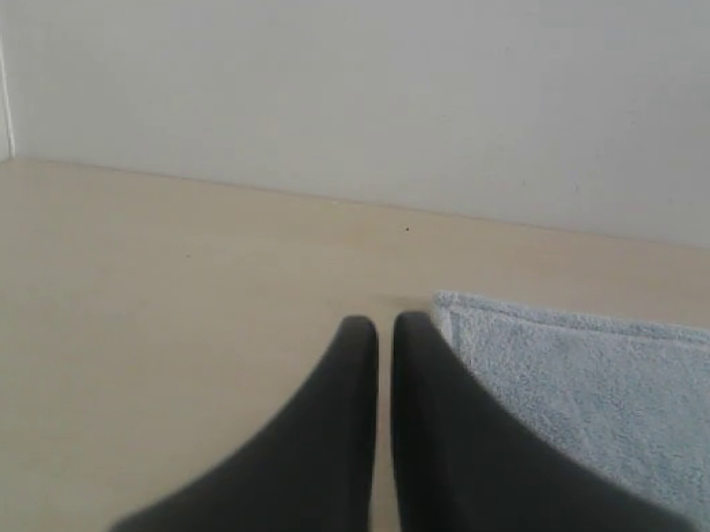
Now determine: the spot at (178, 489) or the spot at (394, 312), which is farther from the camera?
the spot at (394, 312)
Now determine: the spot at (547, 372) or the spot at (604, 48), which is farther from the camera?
the spot at (604, 48)
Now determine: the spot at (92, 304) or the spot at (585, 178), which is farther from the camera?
the spot at (585, 178)
